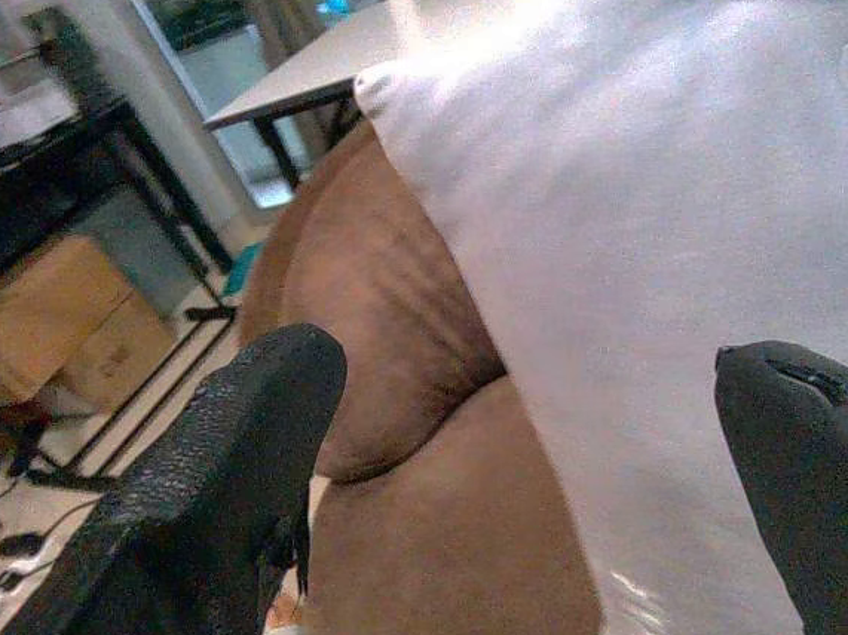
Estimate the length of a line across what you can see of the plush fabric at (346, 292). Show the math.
Actual size ≈ 32.3 cm
Edge pixels: (298, 199), (424, 441)
Apparent size = √((424 − 298)² + (441 − 199)²) = 273 px
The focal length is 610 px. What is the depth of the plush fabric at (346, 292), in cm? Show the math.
Distance from the camera = focal length × actual size / apparent size = 610 × 32.3 / 273 = 72.2 cm
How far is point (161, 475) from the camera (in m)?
0.062
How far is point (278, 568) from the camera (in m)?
0.075
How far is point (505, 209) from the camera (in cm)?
23.2
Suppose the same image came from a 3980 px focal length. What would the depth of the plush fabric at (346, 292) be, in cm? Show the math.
Distance from the camera = focal length × actual size / apparent size = 3980 × 32.3 / 273 = 470.9 cm
